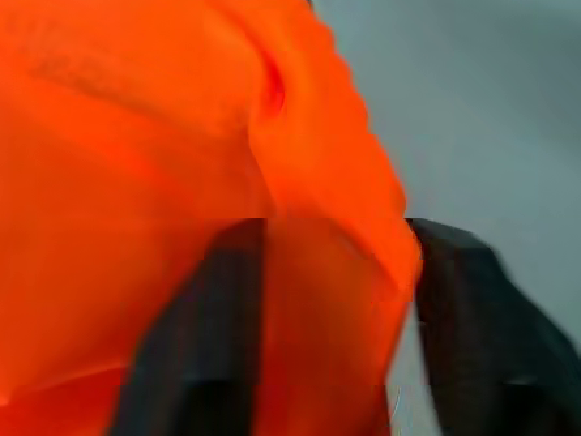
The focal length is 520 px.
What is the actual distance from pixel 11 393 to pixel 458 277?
0.074 metres

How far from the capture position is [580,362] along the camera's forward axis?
6.8cm

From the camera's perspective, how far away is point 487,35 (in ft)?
0.685

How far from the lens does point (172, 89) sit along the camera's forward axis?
9.9 cm

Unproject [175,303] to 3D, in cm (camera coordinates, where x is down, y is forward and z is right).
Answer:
(1.2, 7.2, -1.6)

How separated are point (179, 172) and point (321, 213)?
0.031 m

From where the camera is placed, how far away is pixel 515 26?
217mm

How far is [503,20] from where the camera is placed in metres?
0.217

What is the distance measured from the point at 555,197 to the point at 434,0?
3.80 inches

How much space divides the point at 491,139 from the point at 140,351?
149 millimetres

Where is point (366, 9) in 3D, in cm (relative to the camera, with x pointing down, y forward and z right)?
(-8.1, 19.8, 2.9)

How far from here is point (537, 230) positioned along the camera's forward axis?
0.539 ft

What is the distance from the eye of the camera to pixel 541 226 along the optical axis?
16.5cm

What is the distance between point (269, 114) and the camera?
0.327 feet

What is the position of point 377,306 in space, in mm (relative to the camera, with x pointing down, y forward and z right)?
(14, 84, 14)

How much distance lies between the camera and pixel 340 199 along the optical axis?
89mm
